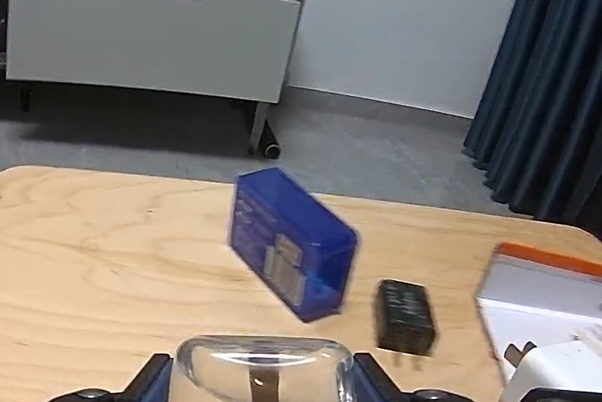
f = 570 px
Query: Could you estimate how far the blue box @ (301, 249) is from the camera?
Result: 32.4 cm
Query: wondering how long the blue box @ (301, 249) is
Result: 9.6 cm
